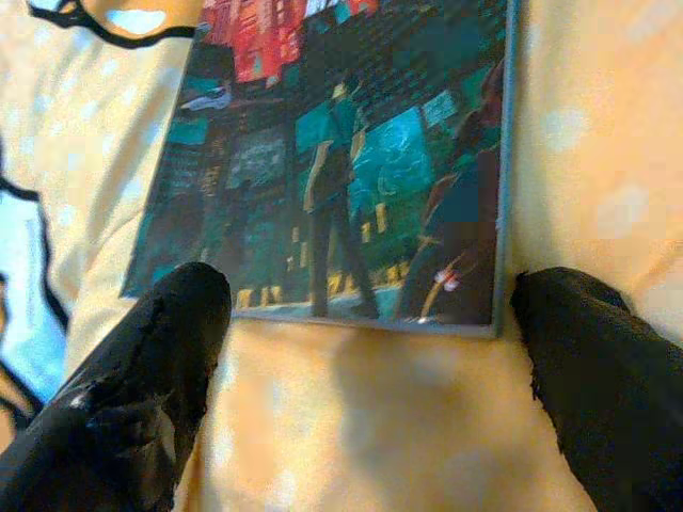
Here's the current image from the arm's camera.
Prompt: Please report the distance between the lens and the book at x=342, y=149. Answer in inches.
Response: 5.1 inches

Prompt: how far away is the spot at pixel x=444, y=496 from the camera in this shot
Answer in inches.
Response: 3.7 inches

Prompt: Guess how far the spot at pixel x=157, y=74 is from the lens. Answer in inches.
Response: 7.9 inches

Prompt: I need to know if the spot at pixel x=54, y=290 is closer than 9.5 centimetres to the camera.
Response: no

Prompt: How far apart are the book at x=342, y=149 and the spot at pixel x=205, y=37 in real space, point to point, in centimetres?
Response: 11.0 centimetres

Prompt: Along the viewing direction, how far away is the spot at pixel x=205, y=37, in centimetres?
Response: 19.3 centimetres

